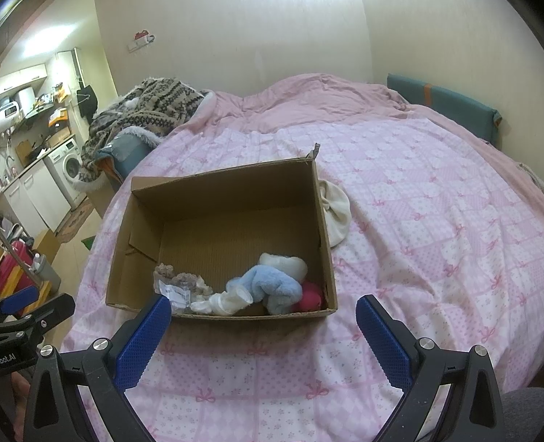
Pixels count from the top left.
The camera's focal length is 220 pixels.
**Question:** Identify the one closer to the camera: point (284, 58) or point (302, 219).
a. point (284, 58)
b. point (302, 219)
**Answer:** b

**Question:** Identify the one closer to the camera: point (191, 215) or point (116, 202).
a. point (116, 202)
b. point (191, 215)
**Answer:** b

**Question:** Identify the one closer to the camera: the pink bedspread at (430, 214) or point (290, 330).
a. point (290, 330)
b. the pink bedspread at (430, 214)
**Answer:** a

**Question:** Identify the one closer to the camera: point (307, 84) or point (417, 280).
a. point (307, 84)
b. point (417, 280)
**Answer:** b

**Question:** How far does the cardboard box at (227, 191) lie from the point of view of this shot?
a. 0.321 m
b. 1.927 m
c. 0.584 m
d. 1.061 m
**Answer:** a

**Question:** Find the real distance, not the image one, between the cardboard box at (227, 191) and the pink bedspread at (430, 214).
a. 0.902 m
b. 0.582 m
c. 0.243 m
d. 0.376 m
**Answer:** d

